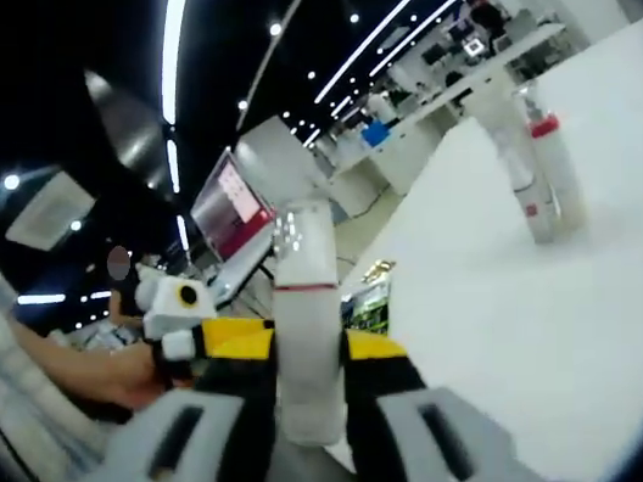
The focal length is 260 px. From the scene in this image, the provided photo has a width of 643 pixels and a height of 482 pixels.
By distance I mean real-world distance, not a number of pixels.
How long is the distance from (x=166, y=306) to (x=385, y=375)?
0.734ft

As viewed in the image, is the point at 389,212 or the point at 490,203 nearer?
the point at 490,203

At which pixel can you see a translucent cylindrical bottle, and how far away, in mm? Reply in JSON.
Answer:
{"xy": [307, 319], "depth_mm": 104}

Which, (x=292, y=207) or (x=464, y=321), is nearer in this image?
(x=292, y=207)

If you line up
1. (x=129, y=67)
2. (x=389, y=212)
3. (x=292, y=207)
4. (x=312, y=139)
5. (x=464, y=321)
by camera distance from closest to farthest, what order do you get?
(x=292, y=207)
(x=464, y=321)
(x=129, y=67)
(x=389, y=212)
(x=312, y=139)

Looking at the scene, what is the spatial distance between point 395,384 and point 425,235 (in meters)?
0.444

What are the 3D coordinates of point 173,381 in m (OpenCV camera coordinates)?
(-0.131, 0.132, 0.178)

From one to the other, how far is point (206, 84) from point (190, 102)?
13.38 inches

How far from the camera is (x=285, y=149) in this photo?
4.508m

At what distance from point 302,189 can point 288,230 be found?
4472 millimetres

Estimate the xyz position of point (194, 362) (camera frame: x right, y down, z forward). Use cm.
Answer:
(-9.8, 9.8, 16.7)

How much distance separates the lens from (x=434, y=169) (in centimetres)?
72.9

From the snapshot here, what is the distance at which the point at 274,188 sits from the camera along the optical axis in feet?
14.537

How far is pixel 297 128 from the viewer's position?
500.5cm

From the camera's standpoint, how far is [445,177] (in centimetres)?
61.5

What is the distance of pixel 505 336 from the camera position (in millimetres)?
184

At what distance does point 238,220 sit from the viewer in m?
0.678

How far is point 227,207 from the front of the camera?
679mm
